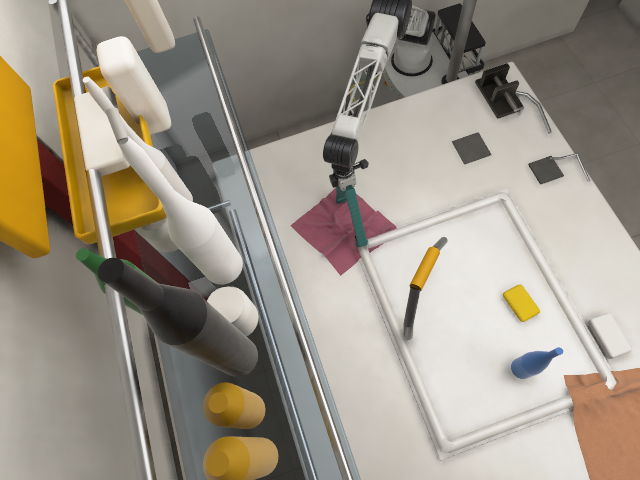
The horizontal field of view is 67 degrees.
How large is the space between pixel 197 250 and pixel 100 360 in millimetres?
521

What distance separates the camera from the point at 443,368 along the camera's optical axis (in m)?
1.638

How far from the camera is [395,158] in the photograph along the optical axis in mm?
1982

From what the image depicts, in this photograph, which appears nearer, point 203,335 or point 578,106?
point 203,335

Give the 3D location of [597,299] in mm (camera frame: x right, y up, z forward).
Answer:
(976, -209, 1694)

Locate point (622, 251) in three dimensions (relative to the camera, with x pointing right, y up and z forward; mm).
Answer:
(1101, -42, 1753)

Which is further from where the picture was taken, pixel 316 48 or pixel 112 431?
pixel 316 48

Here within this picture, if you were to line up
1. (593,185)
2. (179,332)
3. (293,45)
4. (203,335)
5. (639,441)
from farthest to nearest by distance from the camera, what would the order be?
(293,45) > (593,185) > (639,441) > (203,335) > (179,332)

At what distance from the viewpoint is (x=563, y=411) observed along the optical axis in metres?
1.556

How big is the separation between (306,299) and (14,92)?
1107 mm

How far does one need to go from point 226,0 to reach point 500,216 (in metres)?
1.521

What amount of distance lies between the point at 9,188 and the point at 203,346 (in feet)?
1.580

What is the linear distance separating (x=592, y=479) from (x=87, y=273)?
161.1 centimetres

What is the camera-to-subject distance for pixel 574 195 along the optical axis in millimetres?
1853

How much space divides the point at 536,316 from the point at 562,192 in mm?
519

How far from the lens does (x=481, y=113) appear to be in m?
2.031

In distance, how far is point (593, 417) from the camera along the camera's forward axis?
154.8 centimetres

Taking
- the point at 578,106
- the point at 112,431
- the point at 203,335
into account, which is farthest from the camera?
the point at 578,106

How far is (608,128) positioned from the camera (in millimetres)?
2918

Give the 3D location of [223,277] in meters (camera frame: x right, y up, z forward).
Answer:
(-0.209, -0.081, 1.042)

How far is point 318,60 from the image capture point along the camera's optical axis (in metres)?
2.682

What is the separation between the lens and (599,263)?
1.743m

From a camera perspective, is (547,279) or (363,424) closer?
(363,424)
